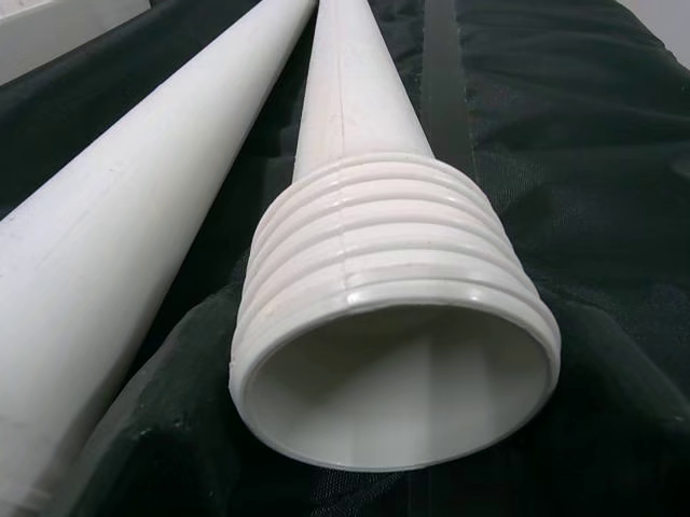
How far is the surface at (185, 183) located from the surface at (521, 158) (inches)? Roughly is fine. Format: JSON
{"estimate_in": 4}
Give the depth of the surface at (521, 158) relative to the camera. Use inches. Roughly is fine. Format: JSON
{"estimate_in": 6}
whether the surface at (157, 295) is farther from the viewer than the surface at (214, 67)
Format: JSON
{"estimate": false}
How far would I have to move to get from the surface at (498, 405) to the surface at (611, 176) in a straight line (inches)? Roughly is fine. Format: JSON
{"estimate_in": 4}
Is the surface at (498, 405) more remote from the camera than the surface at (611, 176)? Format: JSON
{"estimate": false}
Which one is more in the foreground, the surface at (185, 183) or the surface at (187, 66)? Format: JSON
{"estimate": "surface at (185, 183)"}
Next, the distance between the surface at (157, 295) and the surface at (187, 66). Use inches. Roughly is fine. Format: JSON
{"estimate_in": 4}
